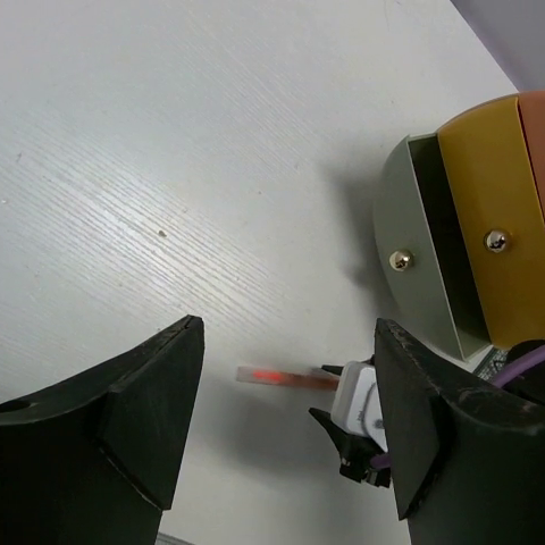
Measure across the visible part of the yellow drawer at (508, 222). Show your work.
True span ≈ 7.3 cm
Endpoints: (462, 233), (541, 215)
Apparent span = √((541 − 462)² + (233 − 215)²) = 81 px
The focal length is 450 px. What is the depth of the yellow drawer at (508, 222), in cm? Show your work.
Distance from the camera = focal length × true span / apparent span = 450 × 7.3 / 81 = 40.6 cm
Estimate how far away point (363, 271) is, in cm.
48.4
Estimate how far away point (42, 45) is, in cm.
33.6
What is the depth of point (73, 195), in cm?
34.1
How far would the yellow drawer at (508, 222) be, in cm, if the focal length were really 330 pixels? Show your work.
Distance from the camera = focal length × true span / apparent span = 330 × 7.3 / 81 = 29.7 cm
